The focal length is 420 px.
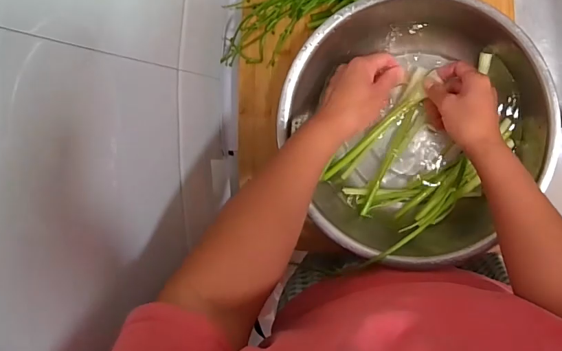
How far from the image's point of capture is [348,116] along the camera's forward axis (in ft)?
1.387

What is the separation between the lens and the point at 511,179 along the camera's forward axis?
342 mm

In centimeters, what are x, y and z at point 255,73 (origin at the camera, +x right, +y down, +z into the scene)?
(-3.6, -13.1, 54.5)

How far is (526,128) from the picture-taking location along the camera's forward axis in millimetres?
420

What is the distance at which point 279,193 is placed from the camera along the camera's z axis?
37.7cm

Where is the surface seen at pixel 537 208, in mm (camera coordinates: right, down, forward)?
(218, 37, 319)

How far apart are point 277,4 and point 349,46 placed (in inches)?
4.57

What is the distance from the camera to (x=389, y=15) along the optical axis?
0.445m

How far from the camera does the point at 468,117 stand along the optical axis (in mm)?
385

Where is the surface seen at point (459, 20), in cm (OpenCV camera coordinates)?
(20.5, -17.9, 43.5)

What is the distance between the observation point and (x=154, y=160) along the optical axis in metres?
0.428

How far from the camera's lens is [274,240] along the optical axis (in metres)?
0.373

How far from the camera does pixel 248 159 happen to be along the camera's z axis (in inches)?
22.39
